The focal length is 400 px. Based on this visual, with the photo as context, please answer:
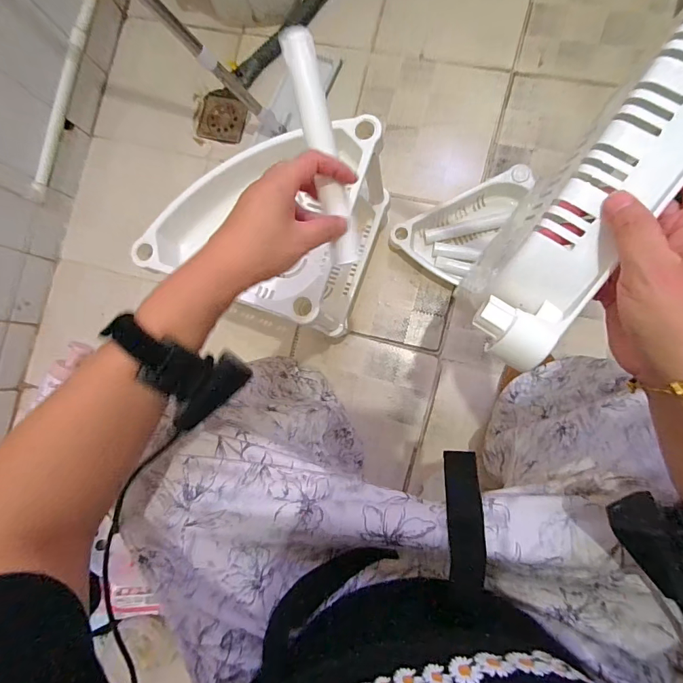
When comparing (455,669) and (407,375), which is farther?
(407,375)

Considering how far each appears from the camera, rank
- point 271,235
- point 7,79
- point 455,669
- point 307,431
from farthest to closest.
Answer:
point 7,79 > point 307,431 > point 271,235 > point 455,669

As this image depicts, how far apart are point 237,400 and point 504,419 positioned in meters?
0.460

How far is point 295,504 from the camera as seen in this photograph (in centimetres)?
36.1

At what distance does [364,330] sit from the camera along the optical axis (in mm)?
839

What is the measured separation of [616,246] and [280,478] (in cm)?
32.2

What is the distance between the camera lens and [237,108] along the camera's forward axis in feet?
3.069

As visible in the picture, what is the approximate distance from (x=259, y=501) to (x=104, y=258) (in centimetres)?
95.3

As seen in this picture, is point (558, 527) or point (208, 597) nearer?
point (558, 527)

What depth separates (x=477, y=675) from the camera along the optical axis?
0.744 feet

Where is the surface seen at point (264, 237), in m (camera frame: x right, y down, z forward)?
(-0.058, -0.078, 0.302)

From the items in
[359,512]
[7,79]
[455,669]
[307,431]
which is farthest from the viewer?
[7,79]

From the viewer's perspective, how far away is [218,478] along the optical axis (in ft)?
1.225

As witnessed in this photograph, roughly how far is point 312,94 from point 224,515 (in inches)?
14.75

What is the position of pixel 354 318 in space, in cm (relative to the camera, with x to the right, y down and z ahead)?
(2.6, -4.8, 84.6)

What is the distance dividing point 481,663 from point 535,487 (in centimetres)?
17.5

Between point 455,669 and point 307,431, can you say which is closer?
point 455,669

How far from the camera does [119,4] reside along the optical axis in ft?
3.095

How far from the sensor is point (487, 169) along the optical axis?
822 millimetres

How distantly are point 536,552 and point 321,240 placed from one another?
1.025ft

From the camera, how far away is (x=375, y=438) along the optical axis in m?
0.828

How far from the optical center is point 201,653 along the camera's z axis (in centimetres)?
38.9

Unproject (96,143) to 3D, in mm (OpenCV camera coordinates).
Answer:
(-598, -483, 979)
